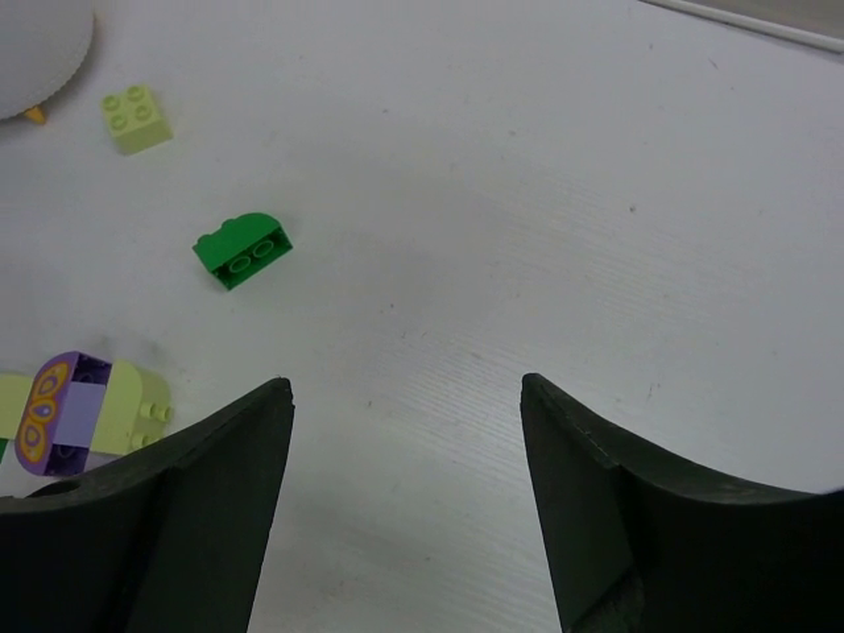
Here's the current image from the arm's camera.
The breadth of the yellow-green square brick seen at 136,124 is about 3.3 cm.
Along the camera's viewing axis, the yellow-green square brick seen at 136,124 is 32.5 cm out.
